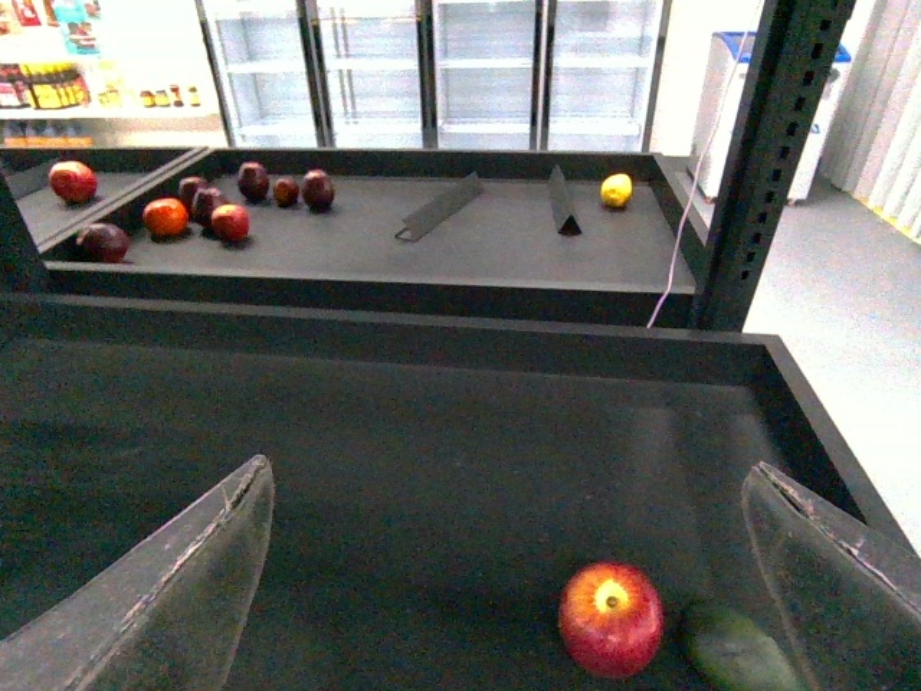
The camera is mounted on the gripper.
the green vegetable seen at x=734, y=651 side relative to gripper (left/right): Right
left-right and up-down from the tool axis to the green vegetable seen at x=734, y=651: Right by 198 millimetres; down by 341 millimetres
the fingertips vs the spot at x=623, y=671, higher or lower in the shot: Higher
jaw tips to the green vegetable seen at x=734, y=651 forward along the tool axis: 183 millimetres
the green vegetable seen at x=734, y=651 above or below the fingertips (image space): Below
